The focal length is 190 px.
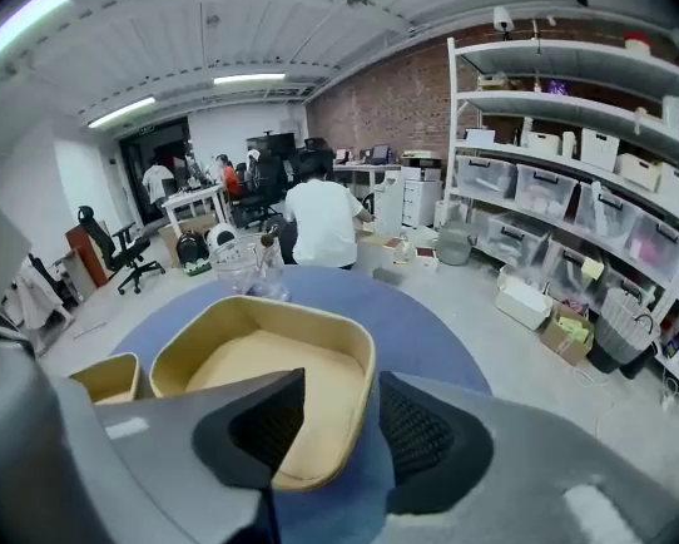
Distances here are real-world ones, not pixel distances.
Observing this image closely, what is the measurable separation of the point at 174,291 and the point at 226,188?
1988 millimetres

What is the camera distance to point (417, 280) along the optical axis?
137.7cm

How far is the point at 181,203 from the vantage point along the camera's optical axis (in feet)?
4.917

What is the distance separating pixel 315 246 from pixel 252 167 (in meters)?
2.779

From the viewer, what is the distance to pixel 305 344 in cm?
16.3

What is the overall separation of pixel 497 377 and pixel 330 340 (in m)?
1.028

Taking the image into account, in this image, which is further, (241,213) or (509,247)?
(241,213)

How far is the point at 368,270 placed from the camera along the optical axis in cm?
141.0

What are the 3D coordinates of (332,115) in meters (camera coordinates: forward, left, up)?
(3.428, 0.150, 3.316)

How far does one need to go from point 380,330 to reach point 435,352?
0.213 ft

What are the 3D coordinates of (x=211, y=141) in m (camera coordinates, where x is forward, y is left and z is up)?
(3.498, 2.998, 3.107)

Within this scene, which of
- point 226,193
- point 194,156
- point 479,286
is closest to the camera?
point 479,286

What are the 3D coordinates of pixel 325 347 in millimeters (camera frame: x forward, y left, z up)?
(157, 13, -65)

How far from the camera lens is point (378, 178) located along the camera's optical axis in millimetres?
2642

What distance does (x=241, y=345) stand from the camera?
0.144 meters

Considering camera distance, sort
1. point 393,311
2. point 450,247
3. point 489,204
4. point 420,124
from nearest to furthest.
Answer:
1. point 393,311
2. point 450,247
3. point 489,204
4. point 420,124

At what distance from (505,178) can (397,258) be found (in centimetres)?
111.4

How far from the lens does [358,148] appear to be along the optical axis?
3158mm

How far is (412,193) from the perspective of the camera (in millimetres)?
2004

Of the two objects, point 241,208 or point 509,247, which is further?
point 241,208

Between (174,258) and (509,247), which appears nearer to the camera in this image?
(509,247)

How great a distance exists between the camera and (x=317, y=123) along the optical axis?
3972 mm

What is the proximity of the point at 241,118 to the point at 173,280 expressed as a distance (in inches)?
167.90
